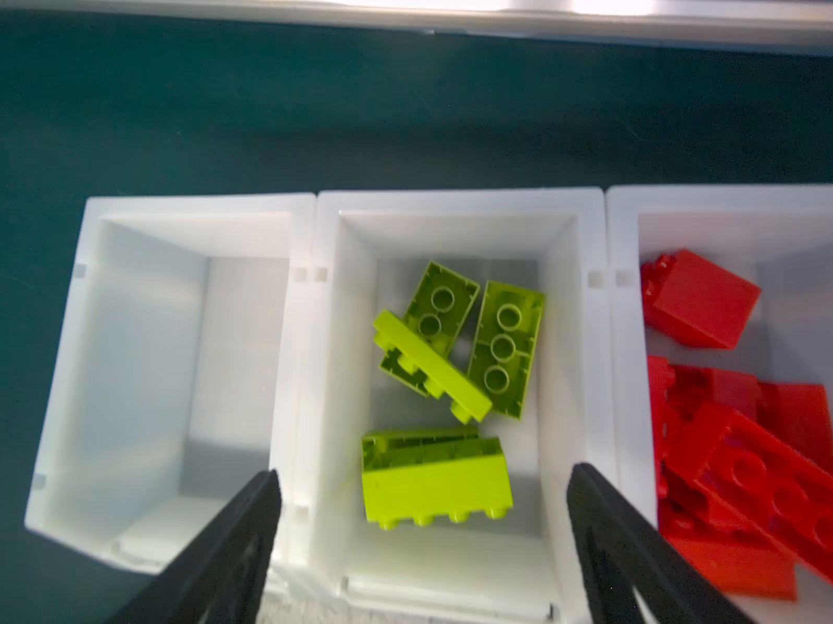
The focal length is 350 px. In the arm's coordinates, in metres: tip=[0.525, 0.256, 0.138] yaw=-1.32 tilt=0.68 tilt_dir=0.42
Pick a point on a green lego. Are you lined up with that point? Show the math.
Green lego: at (504, 345)
Spot straight below the gripper: (438, 453)
Error right in the picture ≈ 0.035 m
Error up in the picture ≈ 0.047 m
Picture right, in the arm's axes = (cos(yaw), sin(yaw)) = (cos(-1.32), sin(-1.32)) = (0.248, -0.969)
Picture up, in the arm's axes = (-sin(yaw), cos(yaw)) = (0.969, 0.248)
Move = error right × picture right + error up × picture up = 0.035 × (0.248, -0.969) + 0.047 × (0.969, 0.248) = (0.054, -0.022) m
Target = tip + move = (0.525, 0.256) + (0.054, -0.022) = (0.579, 0.234) m
Length of the move = √(0.054² + (-0.022)²) = 0.058 m
Lined up (within 0.02 m)? 0.058 ≥ 0.02, so no
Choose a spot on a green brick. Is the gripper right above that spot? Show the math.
Green brick: at (424, 482)
Spot straight below the gripper: (438, 453)
Error right in the picture ≈ -0.006 m
Error up in the picture ≈ -0.011 m
Picture right, in the arm's axes = (cos(yaw), sin(yaw)) = (cos(-1.32), sin(-1.32)) = (0.248, -0.969)
Picture up, in the arm's axes = (-sin(yaw), cos(yaw)) = (0.969, 0.248)
Move = error right × picture right + error up × picture up = -0.006 × (0.248, -0.969) + (-0.011) × (0.969, 0.248) = (-0.012, 0.003) m
Target = tip + move = (0.525, 0.256) + (-0.012, 0.003) = (0.513, 0.259) m
Length of the move = √((-0.012)² + 0.003²) = 0.012 m
Lined up (within 0.02 m)? 0.012 < 0.02, so yes
